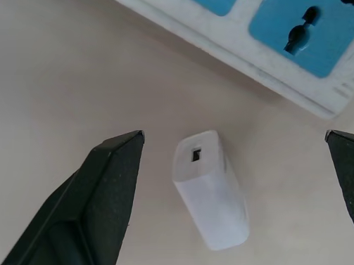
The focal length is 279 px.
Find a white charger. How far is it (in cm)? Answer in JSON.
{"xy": [210, 190], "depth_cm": 11.6}
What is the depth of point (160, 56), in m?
0.119
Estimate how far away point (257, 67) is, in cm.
10.3
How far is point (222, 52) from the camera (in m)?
0.100
